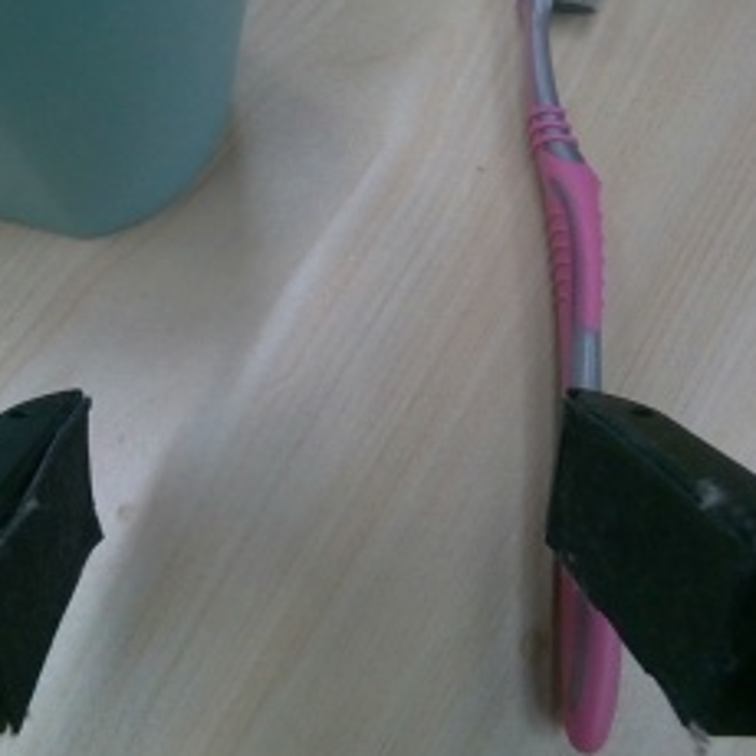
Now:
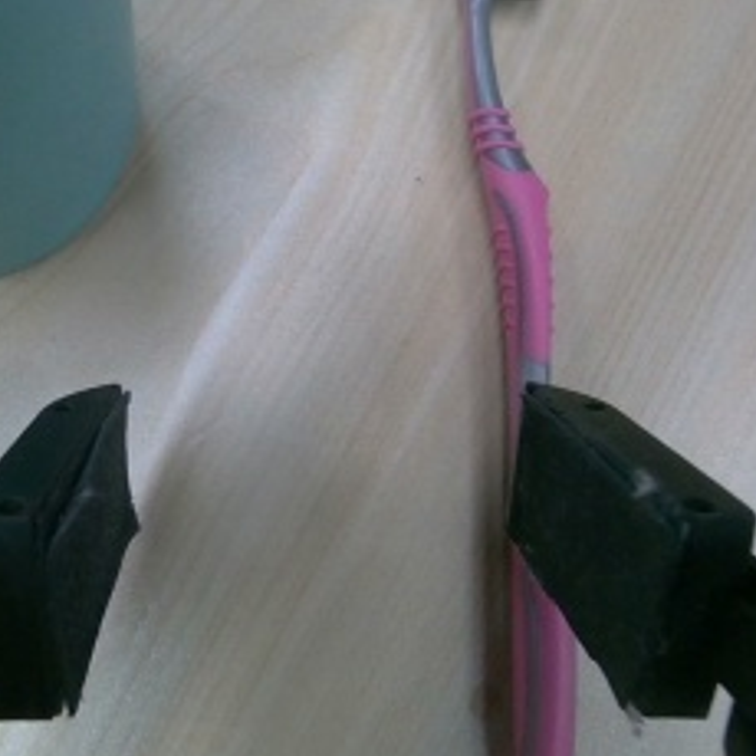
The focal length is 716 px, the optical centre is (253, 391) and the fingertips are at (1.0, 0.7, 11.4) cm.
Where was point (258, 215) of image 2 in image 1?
[334, 193]
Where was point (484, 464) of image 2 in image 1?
[536, 426]
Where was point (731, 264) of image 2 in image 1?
out of view
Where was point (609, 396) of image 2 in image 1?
[651, 375]
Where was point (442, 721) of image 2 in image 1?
[493, 661]
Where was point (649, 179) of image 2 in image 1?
[689, 178]
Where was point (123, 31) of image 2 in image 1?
[234, 6]
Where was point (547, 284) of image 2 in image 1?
[599, 263]
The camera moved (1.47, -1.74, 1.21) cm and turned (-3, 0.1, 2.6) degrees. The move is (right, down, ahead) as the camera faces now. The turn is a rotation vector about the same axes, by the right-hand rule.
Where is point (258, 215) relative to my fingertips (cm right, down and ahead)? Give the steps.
Same point in image 1: (334, 193)
Lens distortion: small
Corrected for the turn = (334, 193) rotated by (3, -0.1, -2.6) degrees = (324, 149)
Parallax in x = 324 - 258 = 66 px
Pixels from centre = 324 - 253 = 71 px
Depth = (focal length * move right - pixels from centre * move ahead) / parallax = (716 * 1.47 - 71 * 1.21) / 66 = (1052.52 - 85.91) / 66 = 966.61 / 66 = 14.6 cm
Right of the camera = (x - centre x) * depth / focal length = (258 - 253) * 14.6 / 716 = 0.1 cm
Down from the camera = (y - centre y) * depth / focal length = (215 - 391) * 14.6 / 716 = -3.6 cm
Offset = (right, down, depth) - fingertips = (0.1, -3.6, 14.6) - (1.0, 0.7, 11.4) = (-0.9, -4.3, 3.2) cm
If I closed now, would that point be between the fingertips? no
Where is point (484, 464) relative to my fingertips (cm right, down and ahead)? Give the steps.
Same point in image 1: (536, 426)
Lens distortion: small
Corrected for the turn = (536, 426) rotated by (3, -0.1, -2.6) degrees = (535, 376)
Parallax in y = 376 - 464 = -88 px
Pixels from centre = 376 - 391 = -15 px
Depth = (focal length * move down - pixels from centre * move ahead) / parallax = (716 * (-1.74) - (-15) * 1.21) / (-88) = (-1245.84 - (-18.15)) / (-88) = -1227.69 / (-88) = 14.0 cm
Right of the camera = (x - centre x) * depth / focal length = (484 - 253) * 14.0 / 716 = 4.5 cm
Down from the camera = (y - centre y) * depth / focal length = (464 - 391) * 14.0 / 716 = 1.4 cm
Offset = (right, down, depth) - fingertips = (4.5, 1.4, 14.0) - (1.0, 0.7, 11.4) = (3.5, 0.7, 2.6) cm
If I closed now, would that point be between the fingertips? no
